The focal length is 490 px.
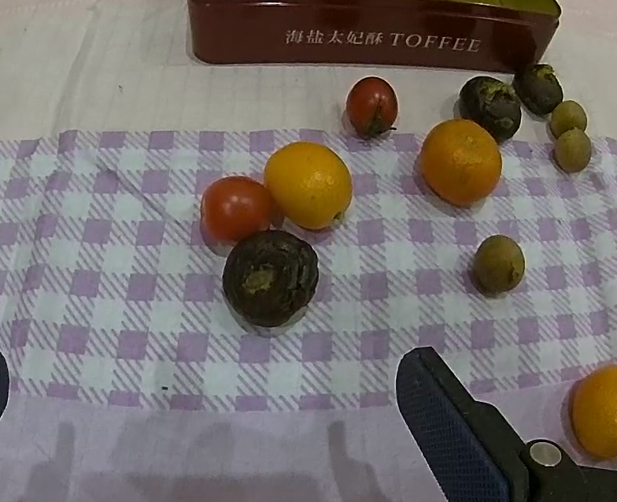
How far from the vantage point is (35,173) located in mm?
236

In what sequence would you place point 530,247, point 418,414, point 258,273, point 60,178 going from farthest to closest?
point 530,247, point 60,178, point 258,273, point 418,414

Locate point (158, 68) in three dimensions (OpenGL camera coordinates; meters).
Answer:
(-0.090, 0.113, -0.276)

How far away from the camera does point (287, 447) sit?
0.203 m

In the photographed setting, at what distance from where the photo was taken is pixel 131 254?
22.8 centimetres

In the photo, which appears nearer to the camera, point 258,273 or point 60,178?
point 258,273

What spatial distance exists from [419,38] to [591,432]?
24.0 cm

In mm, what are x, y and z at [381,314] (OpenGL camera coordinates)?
(36, -31, -233)

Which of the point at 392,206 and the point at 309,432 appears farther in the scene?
the point at 392,206

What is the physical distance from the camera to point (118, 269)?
0.224m

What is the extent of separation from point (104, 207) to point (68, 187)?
0.025 m

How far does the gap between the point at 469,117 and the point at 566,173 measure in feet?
0.266

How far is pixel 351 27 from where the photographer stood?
0.262 metres

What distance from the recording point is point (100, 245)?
227mm

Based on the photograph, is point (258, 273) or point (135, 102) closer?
point (258, 273)

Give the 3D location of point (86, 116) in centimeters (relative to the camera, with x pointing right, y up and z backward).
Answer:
(-12.8, 7.9, -25.5)

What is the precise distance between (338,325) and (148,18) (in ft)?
0.787

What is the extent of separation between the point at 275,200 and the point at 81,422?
13.5 centimetres

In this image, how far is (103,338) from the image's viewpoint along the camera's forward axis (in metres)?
0.208

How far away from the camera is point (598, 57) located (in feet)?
1.141

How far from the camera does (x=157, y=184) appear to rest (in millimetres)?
243

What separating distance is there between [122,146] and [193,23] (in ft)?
0.270

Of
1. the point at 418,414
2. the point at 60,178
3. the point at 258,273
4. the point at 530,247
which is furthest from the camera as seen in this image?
the point at 530,247
